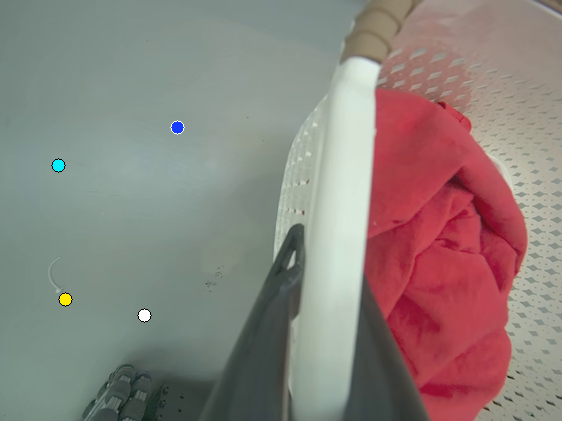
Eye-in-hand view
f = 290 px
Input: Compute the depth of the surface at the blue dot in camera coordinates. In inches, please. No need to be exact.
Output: 15
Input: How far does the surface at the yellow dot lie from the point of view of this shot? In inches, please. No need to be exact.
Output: 14
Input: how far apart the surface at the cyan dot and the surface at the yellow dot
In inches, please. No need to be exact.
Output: 6
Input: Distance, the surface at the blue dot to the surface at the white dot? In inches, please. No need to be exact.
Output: 9
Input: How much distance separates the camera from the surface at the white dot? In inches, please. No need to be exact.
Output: 15
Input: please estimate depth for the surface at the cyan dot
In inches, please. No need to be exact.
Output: 14
